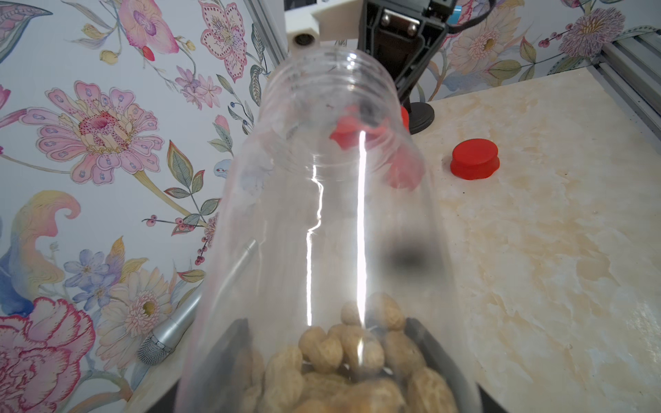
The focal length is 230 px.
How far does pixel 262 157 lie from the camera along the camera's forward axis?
0.064 metres

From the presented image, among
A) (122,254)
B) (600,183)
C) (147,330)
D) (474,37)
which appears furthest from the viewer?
(474,37)

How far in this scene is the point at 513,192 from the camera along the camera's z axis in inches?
13.73

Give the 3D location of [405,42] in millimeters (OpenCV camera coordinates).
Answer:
(57, -109, 170)

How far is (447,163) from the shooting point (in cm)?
43.7

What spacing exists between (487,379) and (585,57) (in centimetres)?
67.3

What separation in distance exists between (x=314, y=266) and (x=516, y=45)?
28.88 inches

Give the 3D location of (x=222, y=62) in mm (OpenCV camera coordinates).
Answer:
(-246, -305, 544)

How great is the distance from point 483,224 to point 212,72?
0.599 metres

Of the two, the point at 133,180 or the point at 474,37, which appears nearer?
the point at 133,180

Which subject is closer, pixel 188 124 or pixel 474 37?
pixel 188 124

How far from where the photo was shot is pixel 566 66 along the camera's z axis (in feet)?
1.720

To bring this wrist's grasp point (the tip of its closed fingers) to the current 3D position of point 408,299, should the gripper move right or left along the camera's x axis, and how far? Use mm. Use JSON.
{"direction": "right", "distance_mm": 17}

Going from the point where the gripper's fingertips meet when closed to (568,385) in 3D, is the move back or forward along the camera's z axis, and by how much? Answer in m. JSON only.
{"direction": "forward", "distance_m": 0.112}

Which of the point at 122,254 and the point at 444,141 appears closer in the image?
the point at 122,254

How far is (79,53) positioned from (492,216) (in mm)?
638

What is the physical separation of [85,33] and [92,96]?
87mm

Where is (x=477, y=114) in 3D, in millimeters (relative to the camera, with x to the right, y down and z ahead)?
(320, -172, 493)

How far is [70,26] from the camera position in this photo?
32.7cm

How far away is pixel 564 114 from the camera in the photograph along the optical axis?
40.8 cm

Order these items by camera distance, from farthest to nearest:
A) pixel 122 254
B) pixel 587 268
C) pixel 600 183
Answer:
pixel 122 254, pixel 600 183, pixel 587 268

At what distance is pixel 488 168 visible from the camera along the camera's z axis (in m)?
0.377

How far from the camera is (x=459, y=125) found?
496mm

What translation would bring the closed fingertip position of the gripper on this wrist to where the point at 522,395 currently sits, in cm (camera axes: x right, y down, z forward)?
(18.1, 11.9, 11.9)

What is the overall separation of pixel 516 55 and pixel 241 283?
0.752 metres

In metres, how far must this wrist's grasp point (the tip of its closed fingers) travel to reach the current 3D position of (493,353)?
0.246

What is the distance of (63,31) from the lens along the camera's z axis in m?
0.321
